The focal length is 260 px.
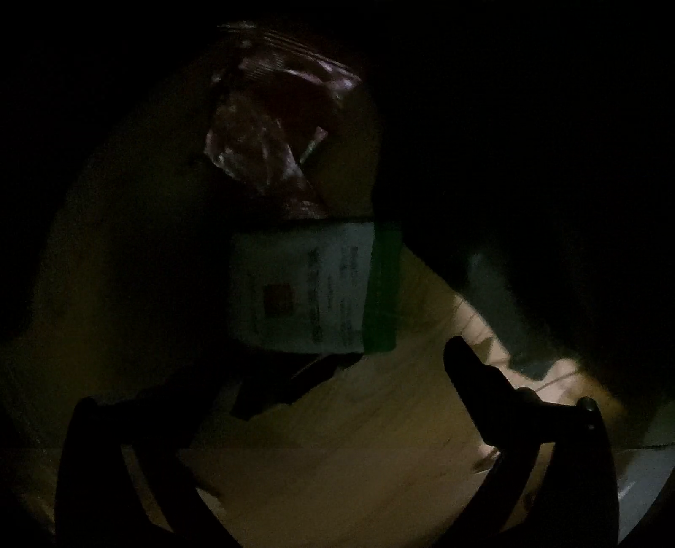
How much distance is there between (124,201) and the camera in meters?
0.083
